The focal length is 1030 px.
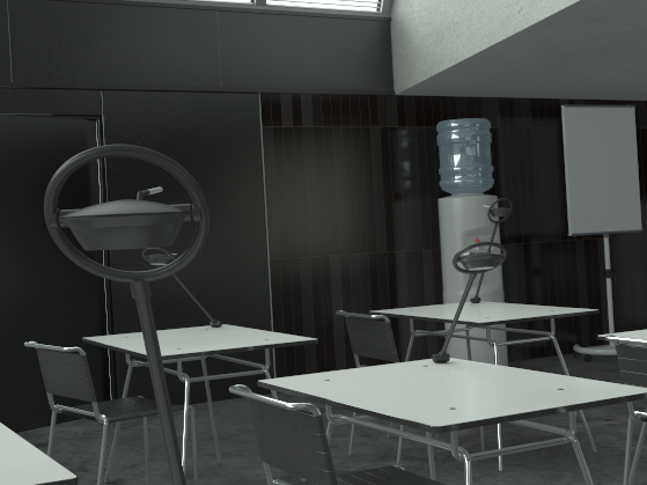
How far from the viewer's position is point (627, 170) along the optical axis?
7.79 m

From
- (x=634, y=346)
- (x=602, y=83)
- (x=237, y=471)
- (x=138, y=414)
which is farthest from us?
(x=602, y=83)

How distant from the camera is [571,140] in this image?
7.56 metres

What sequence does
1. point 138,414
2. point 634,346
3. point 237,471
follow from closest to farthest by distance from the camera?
point 634,346 → point 138,414 → point 237,471

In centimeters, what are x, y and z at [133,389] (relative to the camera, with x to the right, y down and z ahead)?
(-117, 90, 629)

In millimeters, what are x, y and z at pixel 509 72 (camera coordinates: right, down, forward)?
(1271, -1163, 7034)

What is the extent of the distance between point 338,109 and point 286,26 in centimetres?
67

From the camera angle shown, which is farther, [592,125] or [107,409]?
[592,125]

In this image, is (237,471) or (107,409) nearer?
(107,409)

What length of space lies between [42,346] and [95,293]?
2332mm

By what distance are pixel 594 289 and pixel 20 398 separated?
456 centimetres

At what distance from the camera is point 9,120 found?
5.77 metres

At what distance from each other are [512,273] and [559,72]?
1542 millimetres

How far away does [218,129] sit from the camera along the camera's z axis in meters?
6.58

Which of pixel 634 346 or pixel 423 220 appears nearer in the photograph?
pixel 634 346

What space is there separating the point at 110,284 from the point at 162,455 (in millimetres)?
1488

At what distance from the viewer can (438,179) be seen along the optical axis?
742 centimetres

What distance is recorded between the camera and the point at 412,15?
703 centimetres

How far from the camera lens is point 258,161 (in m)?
6.72

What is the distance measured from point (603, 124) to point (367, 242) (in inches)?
81.4

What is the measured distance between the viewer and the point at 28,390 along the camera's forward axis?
5835mm

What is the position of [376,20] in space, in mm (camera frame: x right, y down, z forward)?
(373, -1562, 7190)

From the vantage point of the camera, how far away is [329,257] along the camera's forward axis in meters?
6.96
